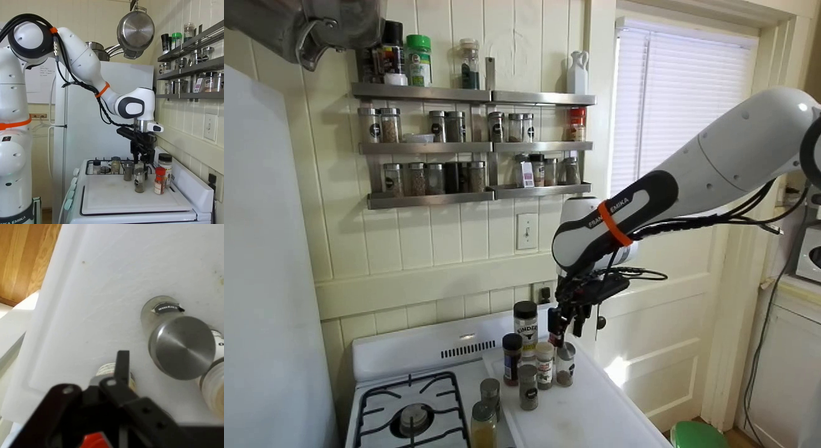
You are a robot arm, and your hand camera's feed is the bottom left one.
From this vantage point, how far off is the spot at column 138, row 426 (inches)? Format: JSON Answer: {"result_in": 3.4}
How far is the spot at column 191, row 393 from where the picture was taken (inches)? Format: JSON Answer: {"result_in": 11.9}
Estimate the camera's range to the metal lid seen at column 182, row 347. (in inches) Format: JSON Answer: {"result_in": 7.0}
